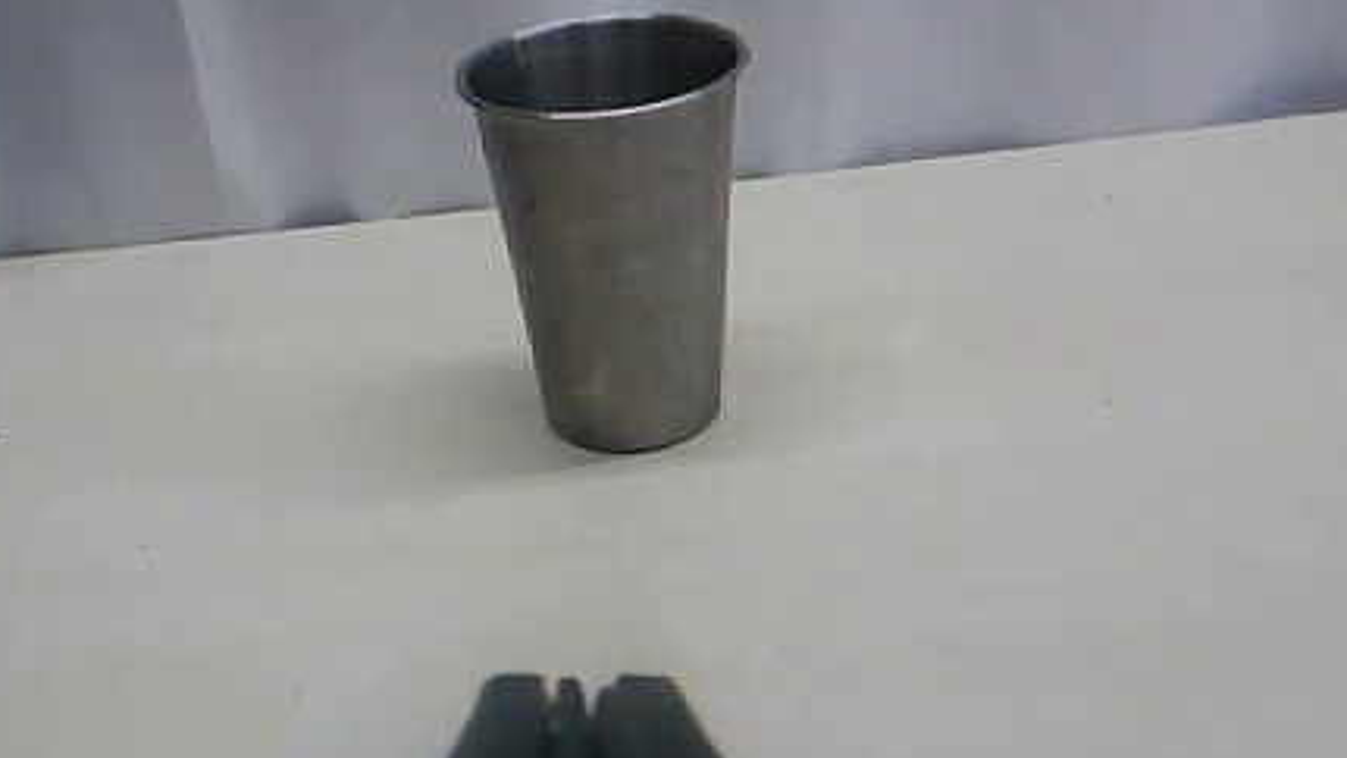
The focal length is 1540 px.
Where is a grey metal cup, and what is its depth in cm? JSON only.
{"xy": [603, 230], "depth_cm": 45.0}
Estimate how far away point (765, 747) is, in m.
0.384
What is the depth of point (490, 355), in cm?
57.3
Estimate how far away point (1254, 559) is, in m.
0.428
